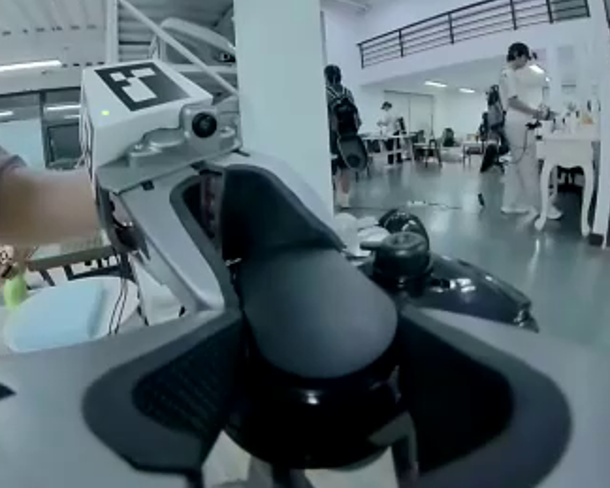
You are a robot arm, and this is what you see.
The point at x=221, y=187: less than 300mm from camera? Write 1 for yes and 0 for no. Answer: 1
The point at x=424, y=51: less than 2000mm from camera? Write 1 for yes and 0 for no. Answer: 0
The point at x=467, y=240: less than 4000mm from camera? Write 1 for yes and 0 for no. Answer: 1
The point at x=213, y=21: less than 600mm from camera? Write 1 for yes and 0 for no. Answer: 0
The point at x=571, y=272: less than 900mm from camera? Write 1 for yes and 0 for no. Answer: 0
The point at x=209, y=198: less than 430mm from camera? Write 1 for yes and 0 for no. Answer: 1
